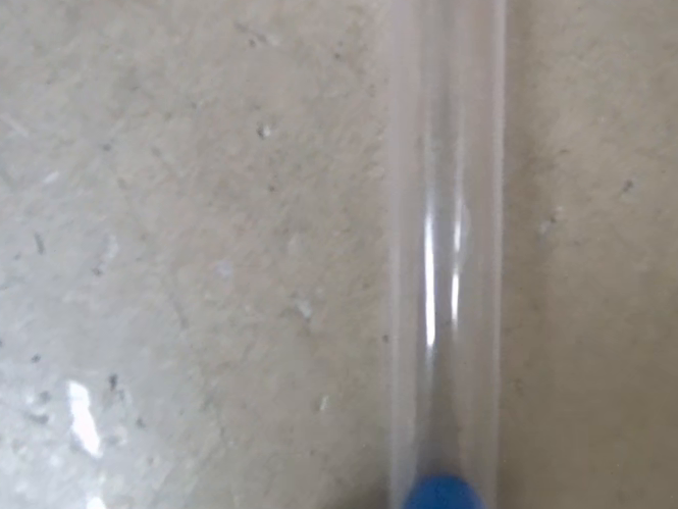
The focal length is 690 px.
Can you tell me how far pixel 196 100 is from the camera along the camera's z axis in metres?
0.09

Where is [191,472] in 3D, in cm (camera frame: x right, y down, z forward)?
(-2.0, 2.9, 10.3)

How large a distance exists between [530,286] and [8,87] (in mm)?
74

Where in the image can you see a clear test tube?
[446,33]

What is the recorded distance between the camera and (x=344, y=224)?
0.315 feet

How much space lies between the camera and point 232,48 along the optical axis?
92 mm

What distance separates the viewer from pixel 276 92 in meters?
0.09

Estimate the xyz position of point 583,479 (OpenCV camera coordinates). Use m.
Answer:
(0.038, 0.032, 0.103)

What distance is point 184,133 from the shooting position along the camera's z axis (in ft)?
0.31

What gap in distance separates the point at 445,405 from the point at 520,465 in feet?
0.05

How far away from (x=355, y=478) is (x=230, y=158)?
0.05 metres

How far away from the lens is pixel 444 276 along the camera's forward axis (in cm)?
9.7

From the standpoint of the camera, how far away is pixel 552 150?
94 mm

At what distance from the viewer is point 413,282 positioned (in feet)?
0.32

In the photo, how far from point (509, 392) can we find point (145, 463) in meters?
0.05
